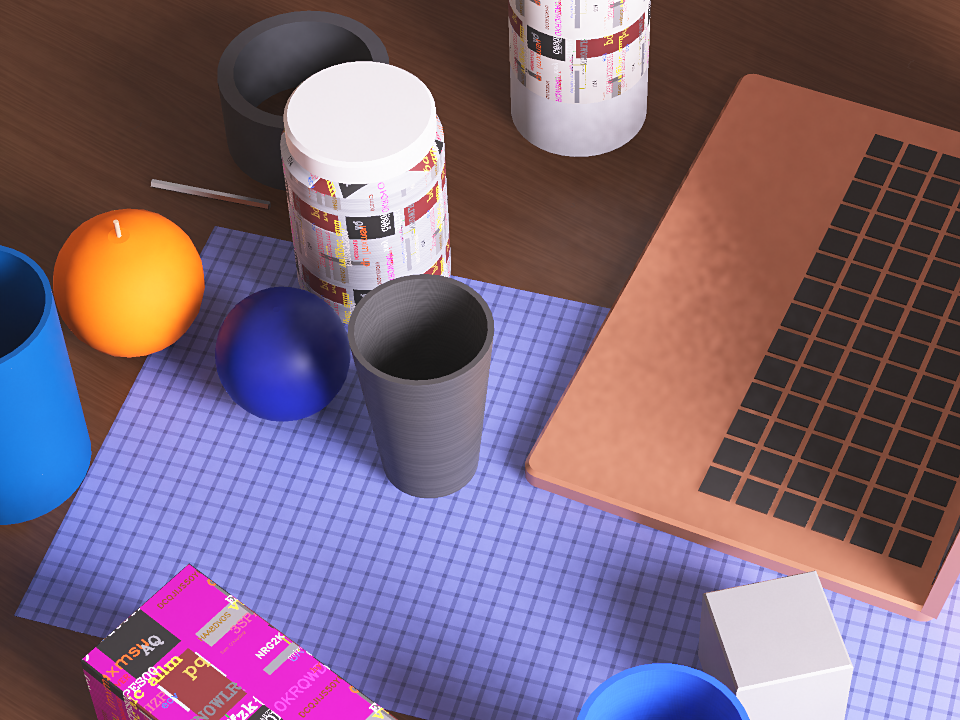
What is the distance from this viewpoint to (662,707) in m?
0.962

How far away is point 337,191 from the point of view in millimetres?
1119

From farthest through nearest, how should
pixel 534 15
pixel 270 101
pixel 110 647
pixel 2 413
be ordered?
pixel 270 101
pixel 534 15
pixel 2 413
pixel 110 647

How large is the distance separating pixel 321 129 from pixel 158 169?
185 millimetres

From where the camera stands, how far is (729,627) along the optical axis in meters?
1.011

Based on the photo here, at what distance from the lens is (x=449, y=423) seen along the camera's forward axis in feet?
3.525

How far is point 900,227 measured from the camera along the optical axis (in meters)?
1.214

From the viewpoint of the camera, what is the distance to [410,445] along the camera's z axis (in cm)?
108.7

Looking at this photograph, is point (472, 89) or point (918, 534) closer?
point (918, 534)

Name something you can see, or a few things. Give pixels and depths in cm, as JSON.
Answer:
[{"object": "block", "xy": [777, 648], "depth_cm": 100.4}]

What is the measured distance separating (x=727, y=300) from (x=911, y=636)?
21.0cm

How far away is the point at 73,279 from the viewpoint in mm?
1145

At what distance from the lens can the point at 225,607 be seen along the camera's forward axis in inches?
39.61

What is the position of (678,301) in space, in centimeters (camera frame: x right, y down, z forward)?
(10.2, -3.0, 118.7)

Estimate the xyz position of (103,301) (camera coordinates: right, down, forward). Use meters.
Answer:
(-0.185, -0.029, 1.139)

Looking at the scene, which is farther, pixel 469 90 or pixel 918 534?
pixel 469 90

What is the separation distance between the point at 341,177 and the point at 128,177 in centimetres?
20.5

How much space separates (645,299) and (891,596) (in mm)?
212
